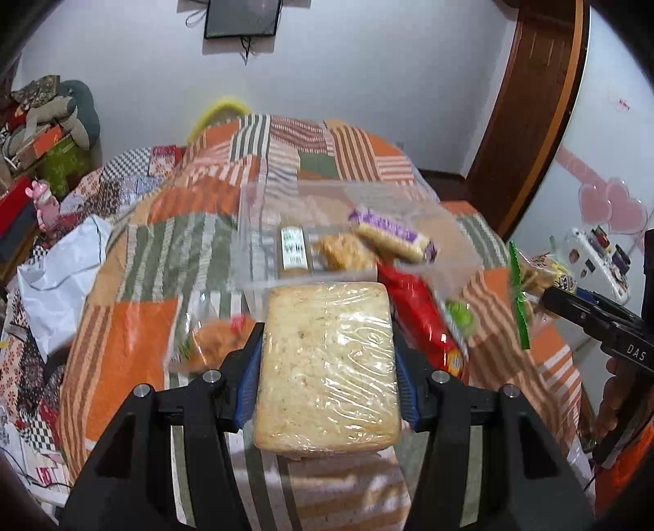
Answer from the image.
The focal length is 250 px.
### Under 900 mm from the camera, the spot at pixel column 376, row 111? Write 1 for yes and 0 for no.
0

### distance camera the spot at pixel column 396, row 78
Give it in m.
1.354 m

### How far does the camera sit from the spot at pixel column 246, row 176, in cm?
49.5 cm

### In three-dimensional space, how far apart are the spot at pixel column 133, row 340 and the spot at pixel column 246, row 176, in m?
0.395 m

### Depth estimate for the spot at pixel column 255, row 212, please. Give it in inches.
14.6 in

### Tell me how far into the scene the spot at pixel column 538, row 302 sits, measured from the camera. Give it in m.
0.143 m

